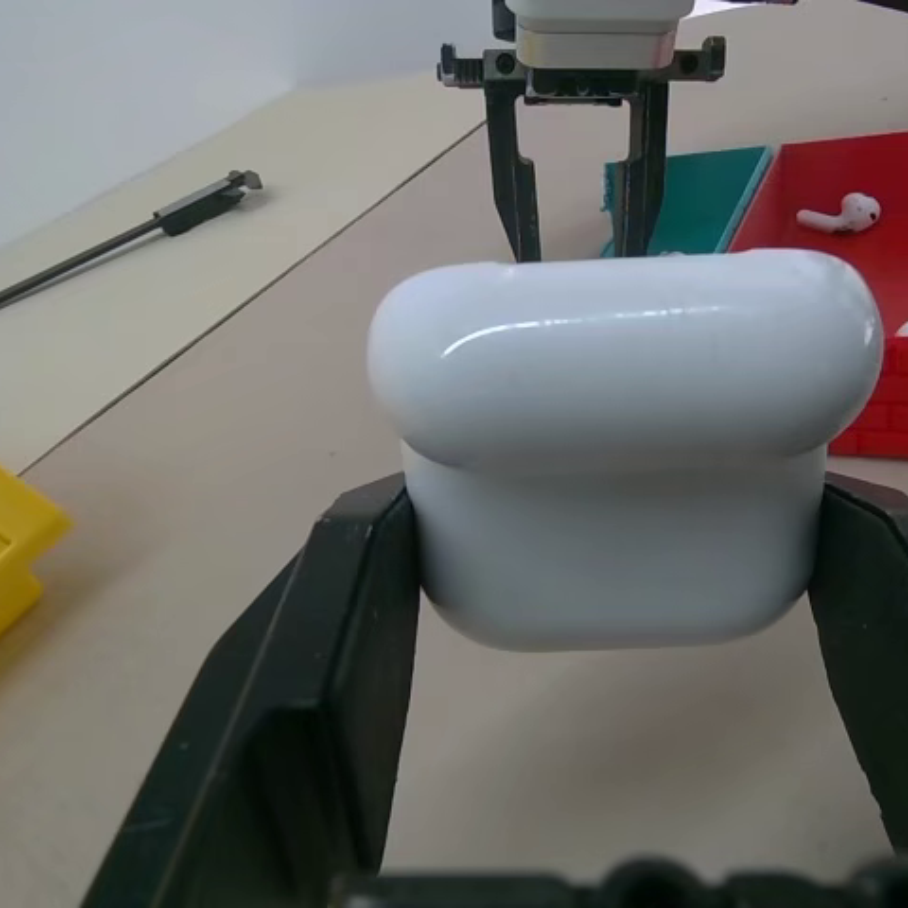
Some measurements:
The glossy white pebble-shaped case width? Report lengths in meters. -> 0.045
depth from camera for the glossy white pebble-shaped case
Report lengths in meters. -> 0.070
